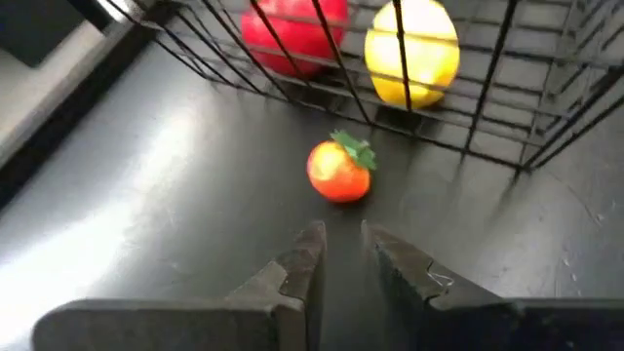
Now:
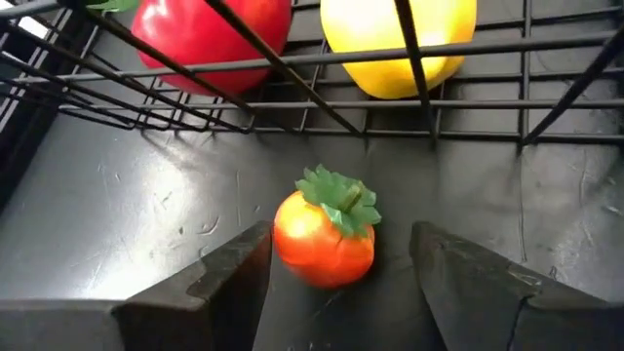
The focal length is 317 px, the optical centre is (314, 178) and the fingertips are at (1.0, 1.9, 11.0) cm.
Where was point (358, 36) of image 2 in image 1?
[385, 62]
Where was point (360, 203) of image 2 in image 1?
[366, 154]
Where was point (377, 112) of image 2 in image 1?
[384, 112]
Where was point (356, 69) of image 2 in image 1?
[377, 80]
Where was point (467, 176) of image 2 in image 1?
[428, 169]
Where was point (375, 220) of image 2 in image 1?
[372, 167]
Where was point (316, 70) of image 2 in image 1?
[353, 76]
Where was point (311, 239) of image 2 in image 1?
[335, 165]
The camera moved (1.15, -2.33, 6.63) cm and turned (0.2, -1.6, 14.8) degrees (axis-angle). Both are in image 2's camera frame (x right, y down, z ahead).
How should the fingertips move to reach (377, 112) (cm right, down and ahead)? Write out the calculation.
Match in image 1: (384, 112)
Lens distortion: small, but there's too little parallax to triangulate reliably
Depth: about 13.2 cm
Right of the camera = (x - centre x) * depth / focal length = (377 - 314) * 13.2 / 317 = 2.6 cm
Down from the camera = (y - centre y) * depth / focal length = (112 - 178) * 13.2 / 317 = -2.7 cm
From the fingertips = (right, down, depth) - fingertips = (2.6, -2.7, 13.2) - (1.0, 1.9, 11.0) = (1.6, -4.6, 2.2) cm
Is that point where the fingertips would close? no
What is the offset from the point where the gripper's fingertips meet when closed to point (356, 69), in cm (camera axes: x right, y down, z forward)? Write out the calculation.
Match in image 1: (377, 80)
Lens distortion: small
Corrected for the turn = (377, 80) rotated by (-0.2, 1.6, -14.8) degrees = (359, 67)
Disparity in x = 359 - 356 = 3 px, too small to triangulate
Depth: about 10.5 cm
Right of the camera = (x - centre x) * depth / focal length = (356 - 314) * 10.5 / 317 = 1.4 cm
Down from the camera = (y - centre y) * depth / focal length = (69 - 178) * 10.5 / 317 = -3.6 cm
From the fingertips = (right, down, depth) - fingertips = (1.4, -3.6, 10.5) - (1.0, 1.9, 11.0) = (0.4, -5.5, -0.5) cm
Is that point where the fingertips would close? no
